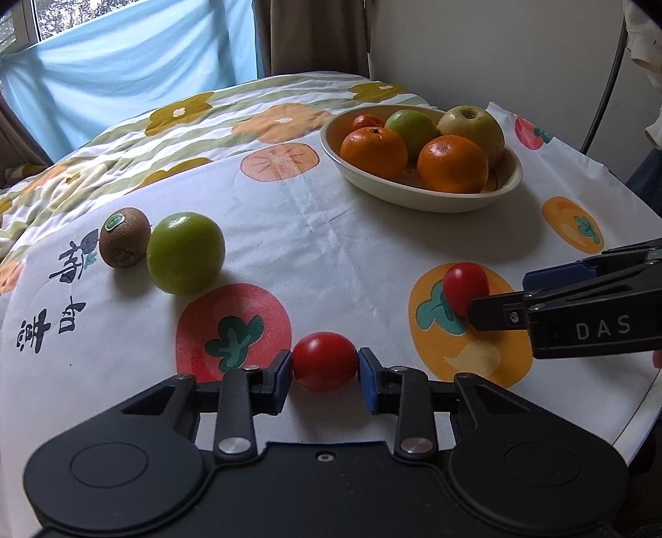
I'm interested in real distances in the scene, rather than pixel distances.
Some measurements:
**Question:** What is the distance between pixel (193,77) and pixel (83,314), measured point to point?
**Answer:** 57.6 inches

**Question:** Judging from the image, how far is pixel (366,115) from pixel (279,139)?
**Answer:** 19.2 inches

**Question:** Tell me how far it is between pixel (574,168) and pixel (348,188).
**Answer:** 11.1 inches

